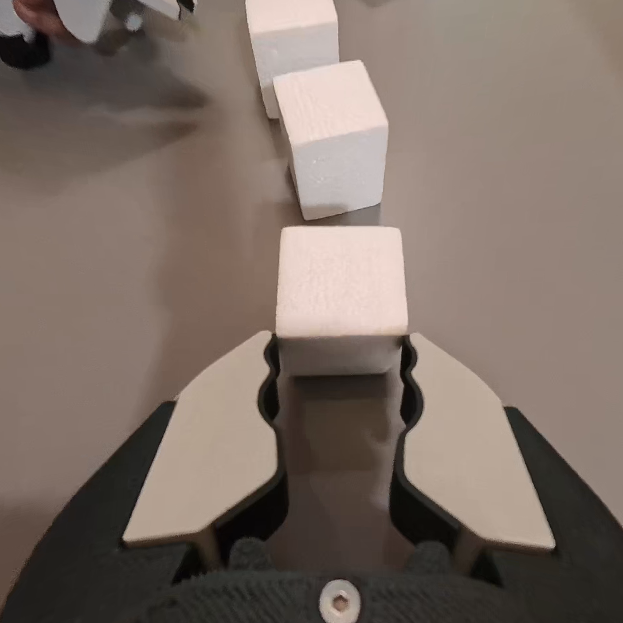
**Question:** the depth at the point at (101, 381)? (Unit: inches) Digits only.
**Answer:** 7.3

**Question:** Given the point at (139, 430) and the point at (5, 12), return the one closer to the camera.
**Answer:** point at (139, 430)

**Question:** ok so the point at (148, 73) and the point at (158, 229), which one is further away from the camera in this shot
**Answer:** point at (148, 73)

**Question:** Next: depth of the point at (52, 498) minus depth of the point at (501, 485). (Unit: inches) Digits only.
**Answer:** 3.7

